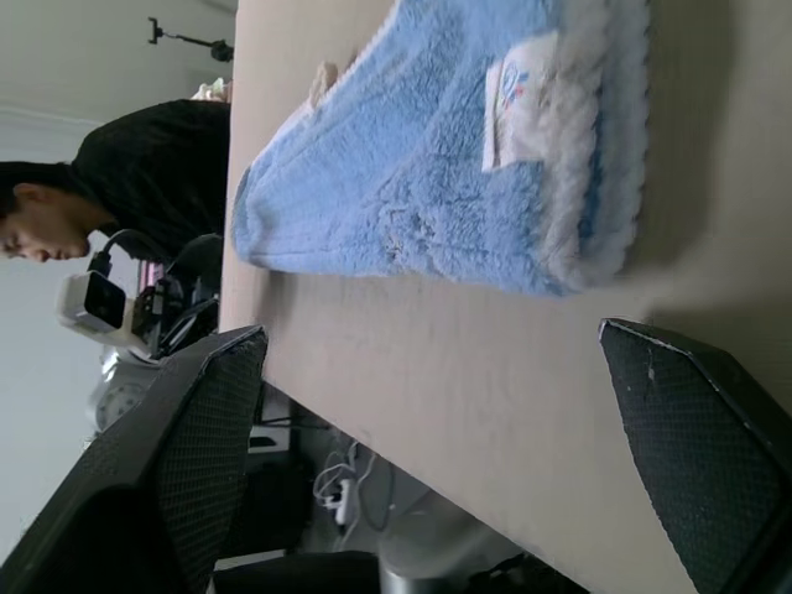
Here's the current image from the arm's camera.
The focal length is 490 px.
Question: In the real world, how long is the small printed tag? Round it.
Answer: about 1 inch

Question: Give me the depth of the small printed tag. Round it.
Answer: about 4 inches

